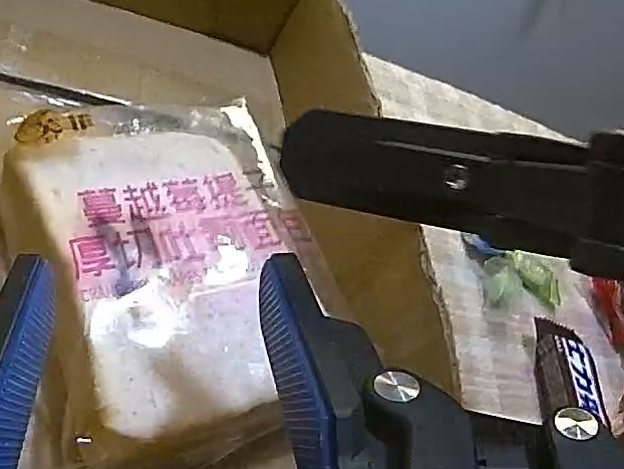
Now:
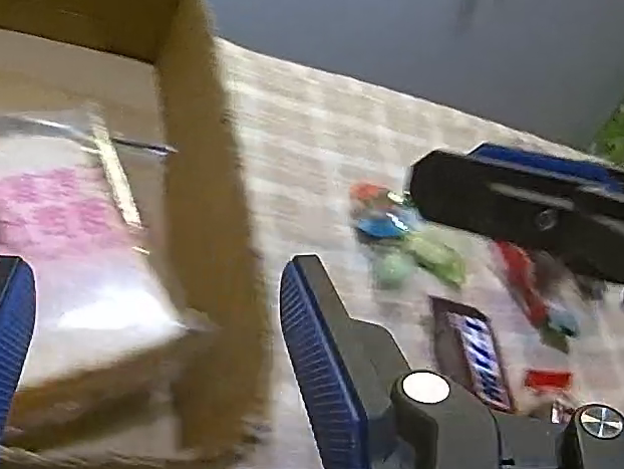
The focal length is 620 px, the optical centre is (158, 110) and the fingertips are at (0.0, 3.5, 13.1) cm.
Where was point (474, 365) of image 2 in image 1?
[579, 390]
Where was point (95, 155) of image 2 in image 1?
[251, 159]
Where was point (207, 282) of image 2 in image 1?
[374, 302]
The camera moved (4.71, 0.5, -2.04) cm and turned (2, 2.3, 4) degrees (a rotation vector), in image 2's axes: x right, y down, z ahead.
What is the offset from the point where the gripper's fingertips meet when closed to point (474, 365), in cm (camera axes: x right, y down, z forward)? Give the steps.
Match in image 1: (579, 390)
Lens distortion: too large to triangulate
Estimated depth ~ 23.0 cm
Right of the camera ~ 13.9 cm
Down from the camera ~ 11.2 cm
Offset = (right, down, depth) - fingertips = (13.9, 11.2, 23.0) - (0.0, 3.5, 13.1) = (13.9, 7.7, 9.9) cm
Between the fingers? no
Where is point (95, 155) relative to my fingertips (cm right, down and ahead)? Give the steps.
Match in image 1: (251, 159)
Lens distortion: small
With the camera's turn undone = (251, 159) rotated by (-2, -2.3, -4) degrees = (230, 175)
Disparity in x = 230 - 95 = 135 px
Pixels from centre = 230 - 158 = 72 px
Depth = (focal length * move right - pixels from centre * move ahead) / disparity = (620 * 4.71 - 72 * (-2.04)) / 135 = (2920.2 - (-146.88)) / 135 = 3067.08 / 135 = 22.7 cm
Right of the camera = (x - centre x) * depth / focal length = (95 - 158) * 22.7 / 620 = -2.3 cm
Down from the camera = (y - centre y) * depth / focal length = (155 - 110) * 22.7 / 620 = 1.6 cm
Offset = (right, down, depth) - fingertips = (-2.3, 1.6, 22.7) - (0.0, 3.5, 13.1) = (-2.3, -1.9, 9.6) cm
Between the fingers? no
